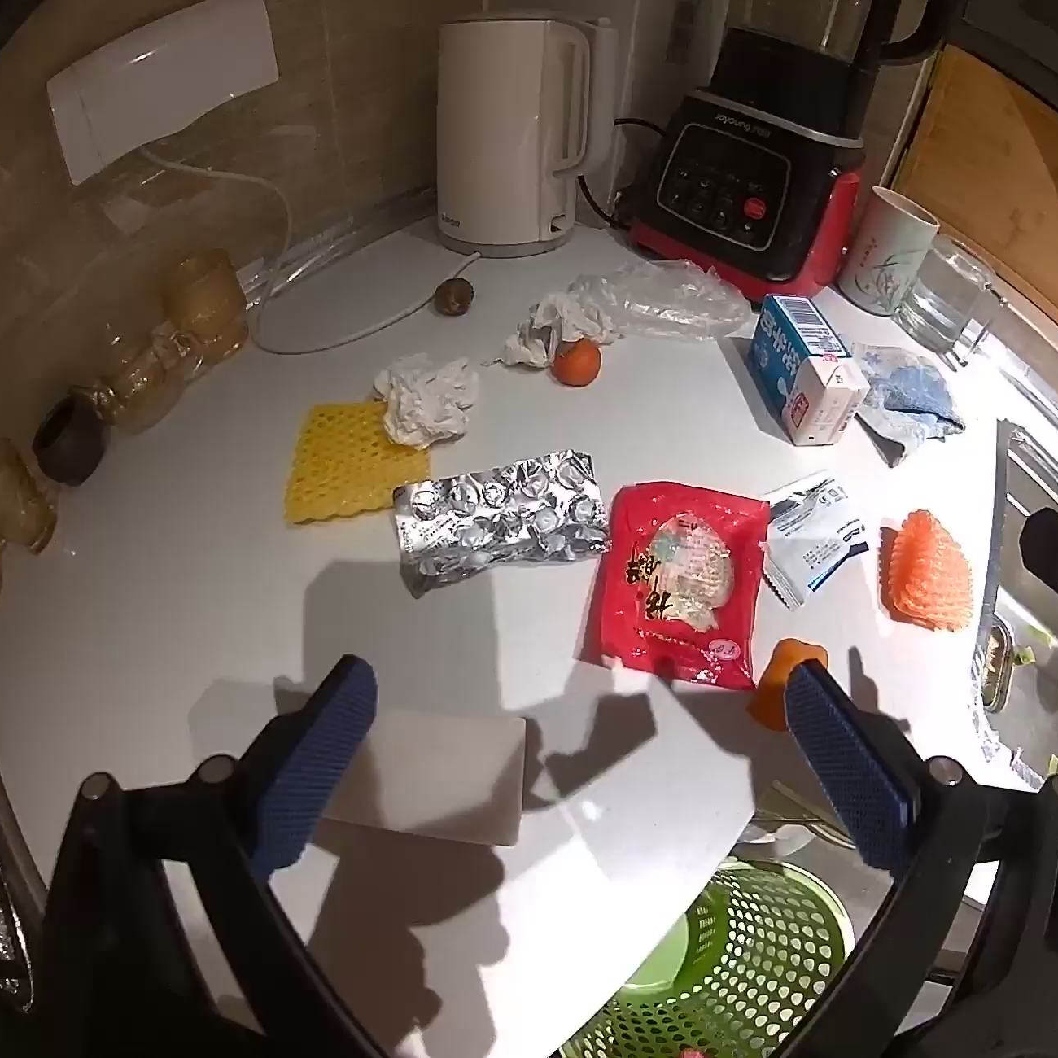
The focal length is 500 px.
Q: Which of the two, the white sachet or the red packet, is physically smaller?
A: The white sachet.
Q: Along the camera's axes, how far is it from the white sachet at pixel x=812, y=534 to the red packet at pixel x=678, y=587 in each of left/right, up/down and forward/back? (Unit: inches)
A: Left 3.5 inches, down 1.1 inches and back 0.4 inches.
